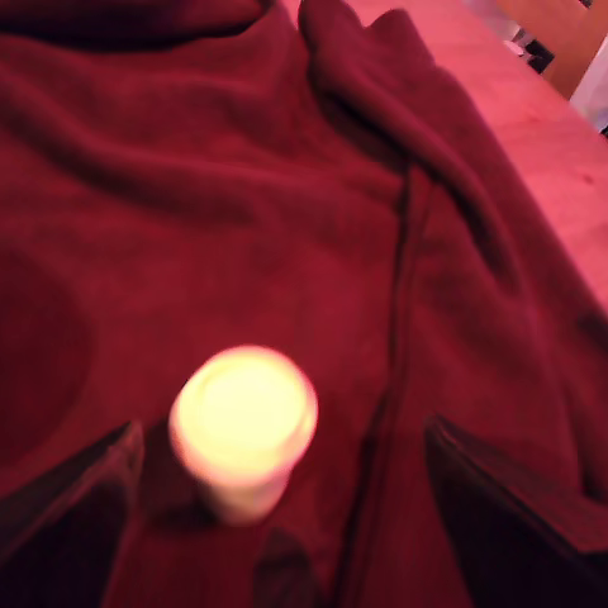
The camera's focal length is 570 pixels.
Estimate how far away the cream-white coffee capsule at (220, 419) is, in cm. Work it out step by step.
Real span: about 3.5 cm
Edge pixels: (177, 396), (296, 462)
Span in pixels = sqrt((296 - 177)^2 + (462 - 396)^2) = 136 px
Depth = focal length * real span / span in pixels = 570 * 3.5 / 136 = 14.7 cm
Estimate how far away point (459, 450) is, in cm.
10.7
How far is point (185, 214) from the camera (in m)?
0.231
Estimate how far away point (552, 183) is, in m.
0.365
